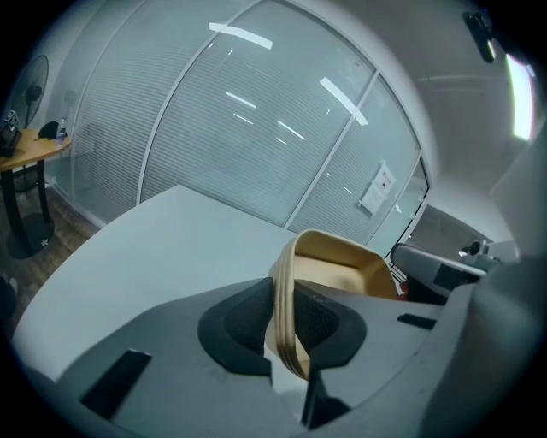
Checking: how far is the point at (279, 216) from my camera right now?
approximately 94.8 cm
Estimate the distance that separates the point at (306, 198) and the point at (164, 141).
approximately 101.7 cm
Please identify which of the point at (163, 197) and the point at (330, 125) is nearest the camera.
the point at (163, 197)
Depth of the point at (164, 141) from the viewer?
approximately 56.0 cm
